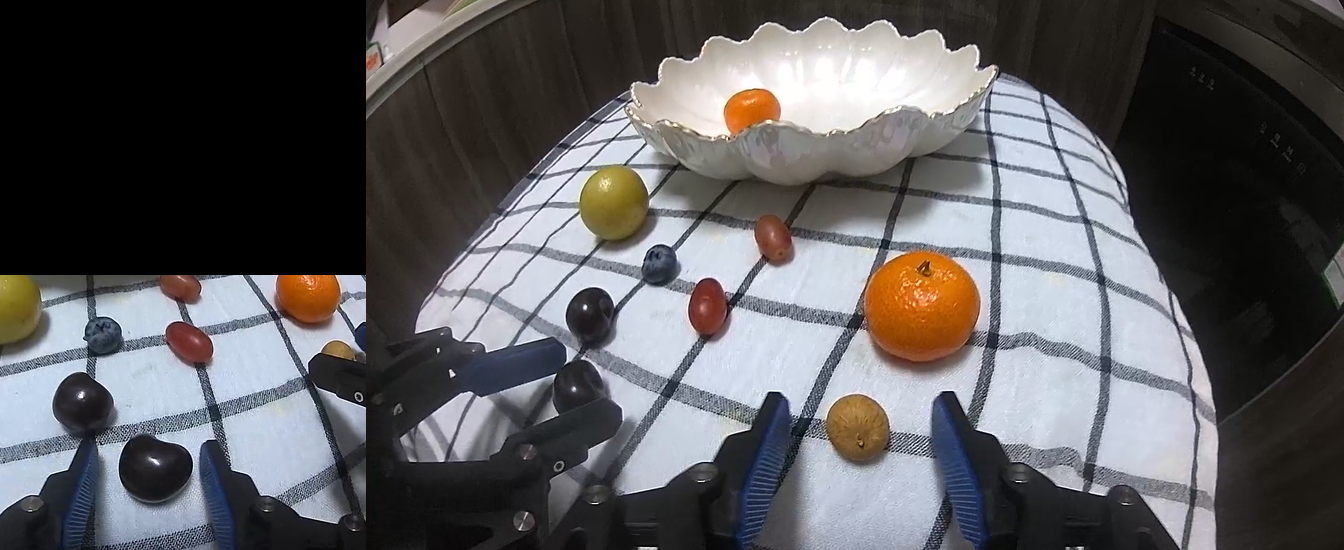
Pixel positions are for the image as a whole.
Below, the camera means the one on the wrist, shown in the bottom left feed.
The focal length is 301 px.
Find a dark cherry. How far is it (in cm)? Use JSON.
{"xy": [154, 468], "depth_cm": 10.7}
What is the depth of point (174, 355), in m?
0.168
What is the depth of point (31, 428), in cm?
14.1
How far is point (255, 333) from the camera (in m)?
0.178
